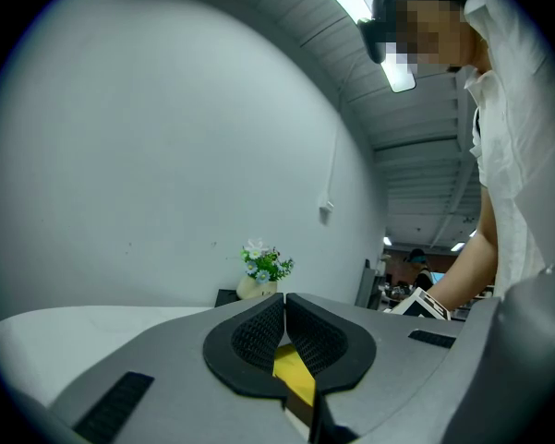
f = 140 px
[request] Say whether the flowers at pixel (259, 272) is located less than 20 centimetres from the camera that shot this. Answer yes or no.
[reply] no
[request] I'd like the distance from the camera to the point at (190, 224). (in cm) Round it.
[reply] That's 38 centimetres.
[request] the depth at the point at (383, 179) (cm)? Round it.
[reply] Looks like 190 centimetres.
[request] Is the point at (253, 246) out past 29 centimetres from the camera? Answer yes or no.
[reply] yes
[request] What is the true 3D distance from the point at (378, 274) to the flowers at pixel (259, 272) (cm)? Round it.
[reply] My estimate is 169 centimetres.
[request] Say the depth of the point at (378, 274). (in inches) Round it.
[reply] 54 inches, roughly.
